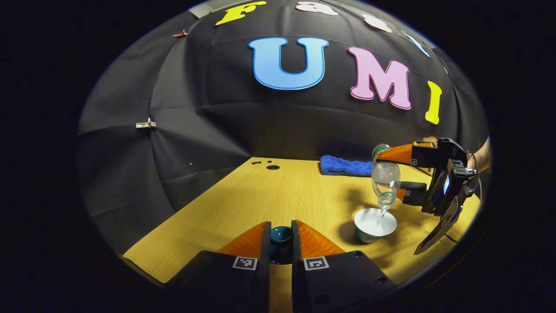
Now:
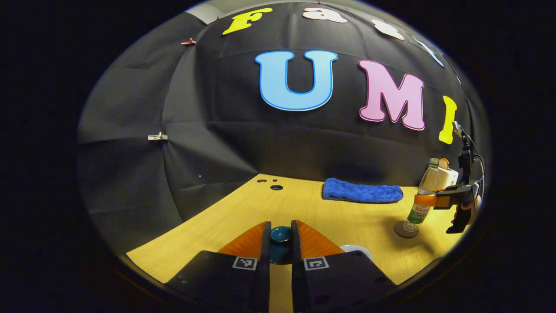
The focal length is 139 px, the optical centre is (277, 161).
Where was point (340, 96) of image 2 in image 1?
[331, 77]
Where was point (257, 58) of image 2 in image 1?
[251, 44]
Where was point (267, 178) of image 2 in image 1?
[261, 160]
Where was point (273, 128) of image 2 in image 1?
[267, 107]
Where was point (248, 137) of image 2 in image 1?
[240, 118]
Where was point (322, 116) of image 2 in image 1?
[315, 95]
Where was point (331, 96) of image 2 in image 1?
[323, 77]
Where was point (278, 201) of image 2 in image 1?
[277, 181]
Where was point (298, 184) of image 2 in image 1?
[294, 163]
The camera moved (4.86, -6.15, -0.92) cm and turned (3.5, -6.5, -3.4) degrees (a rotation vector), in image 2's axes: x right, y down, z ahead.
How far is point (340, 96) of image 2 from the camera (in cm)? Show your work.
Same point in image 1: (331, 77)
Lens distortion: too large to triangulate
Depth ≈ 43.3 cm
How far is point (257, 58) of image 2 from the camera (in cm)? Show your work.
Same point in image 1: (251, 44)
Lens distortion: too large to triangulate
Depth ≈ 44.0 cm
